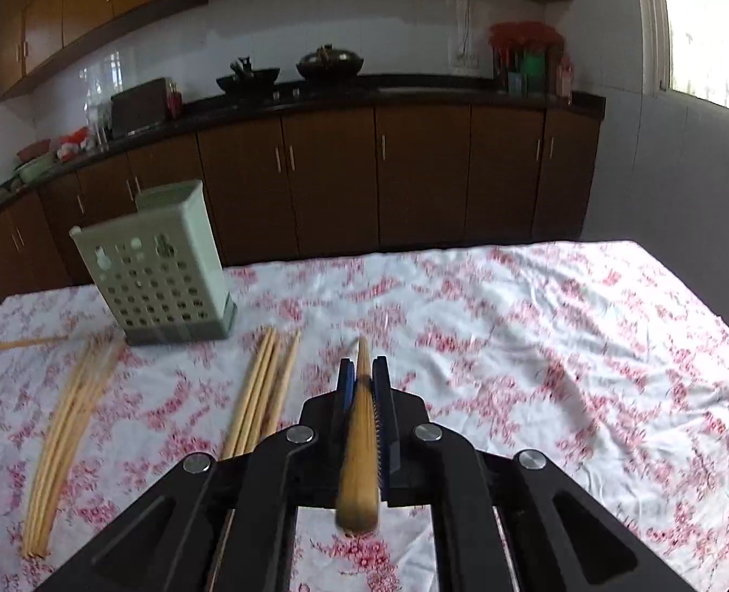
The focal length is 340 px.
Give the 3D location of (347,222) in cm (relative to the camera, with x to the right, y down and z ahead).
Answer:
(-7.5, -32.8, 147.8)

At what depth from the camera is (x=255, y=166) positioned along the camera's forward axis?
4.191 ft

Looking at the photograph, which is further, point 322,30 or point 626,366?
point 322,30

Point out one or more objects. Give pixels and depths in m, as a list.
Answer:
- red-flowered white tablecloth (555, 366): 0.246 m
- pale green perforated plastic holder (161, 279): 0.257 m

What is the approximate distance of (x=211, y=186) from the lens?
4.278ft

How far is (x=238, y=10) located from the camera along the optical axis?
48.22 inches

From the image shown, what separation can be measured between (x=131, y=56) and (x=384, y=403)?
2.347 meters

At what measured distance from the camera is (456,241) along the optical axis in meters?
1.580

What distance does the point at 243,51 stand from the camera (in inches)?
54.49

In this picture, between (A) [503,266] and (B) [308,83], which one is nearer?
(A) [503,266]

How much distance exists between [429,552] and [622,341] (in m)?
0.275

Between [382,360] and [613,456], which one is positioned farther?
[613,456]

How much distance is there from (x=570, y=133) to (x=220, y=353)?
1.694 meters

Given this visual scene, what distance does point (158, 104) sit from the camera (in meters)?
1.420

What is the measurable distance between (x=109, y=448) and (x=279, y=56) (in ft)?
6.226

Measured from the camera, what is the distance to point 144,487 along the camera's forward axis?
0.577 ft

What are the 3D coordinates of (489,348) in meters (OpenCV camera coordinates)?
(0.113, 0.047, 0.285)

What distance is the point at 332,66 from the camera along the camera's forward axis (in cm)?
120.5
